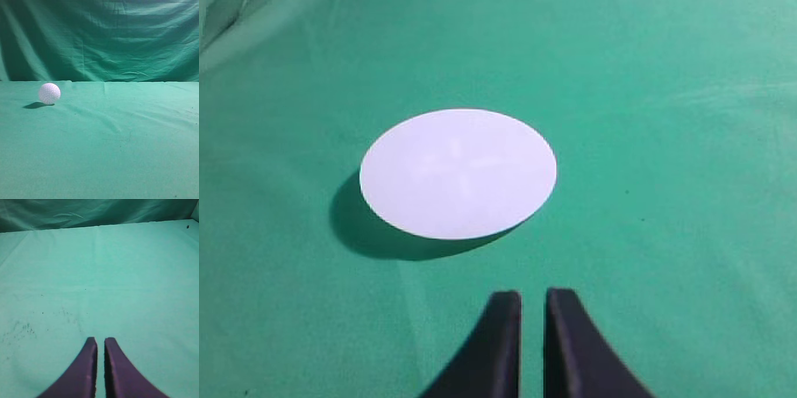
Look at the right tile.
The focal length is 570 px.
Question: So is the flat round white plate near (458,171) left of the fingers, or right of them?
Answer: Left.

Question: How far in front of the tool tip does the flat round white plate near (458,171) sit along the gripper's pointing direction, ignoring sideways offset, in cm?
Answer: 22.7 cm along the approach axis.

